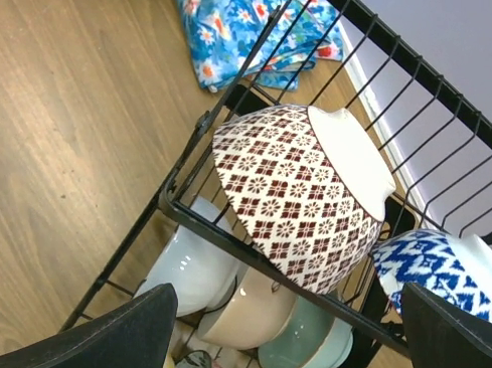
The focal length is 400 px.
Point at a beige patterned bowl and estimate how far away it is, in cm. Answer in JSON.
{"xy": [307, 182], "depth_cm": 18.4}
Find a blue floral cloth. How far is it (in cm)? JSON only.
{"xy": [222, 26], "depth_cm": 46.8}
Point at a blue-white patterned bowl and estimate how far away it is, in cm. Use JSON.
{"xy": [459, 268], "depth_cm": 22.8}
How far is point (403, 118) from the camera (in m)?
0.58
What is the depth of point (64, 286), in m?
0.38
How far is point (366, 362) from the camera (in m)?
0.42
